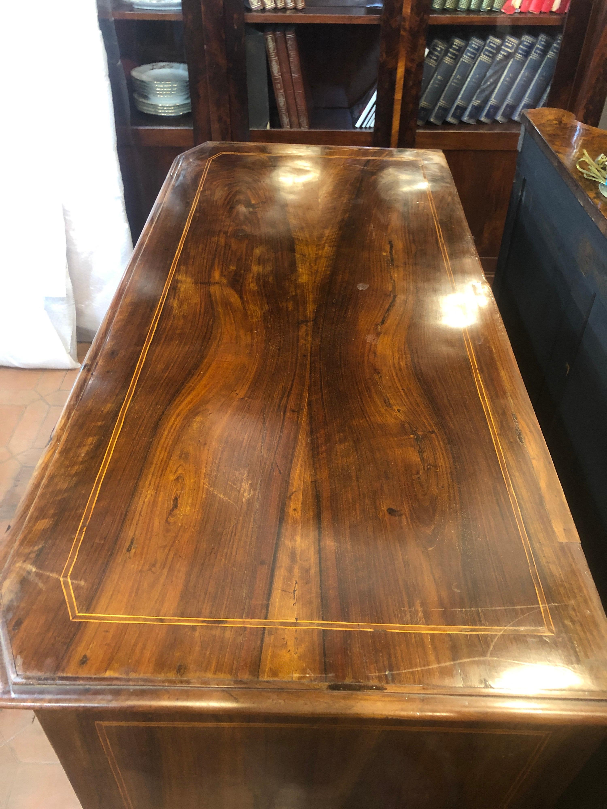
### Depth reading at the blue leather-bound book at pixel x=524, y=78 in feet? A rough figure will do. Leave out the unit.
9

### distance from camera to the book at pixel x=297, y=77 in feet? A rough figure will do. Leave out the unit.
9

### Need to know how long the blue leather-bound book at pixel x=524, y=78 is before moving on. Give it in feet. A rough figure will do. Leave out the unit.
1

### What distance is there between the blue leather-bound book at pixel x=524, y=78 and the white plate at pixel x=161, y=72 in feet? A rough figure will do. Leave out the unit.
4

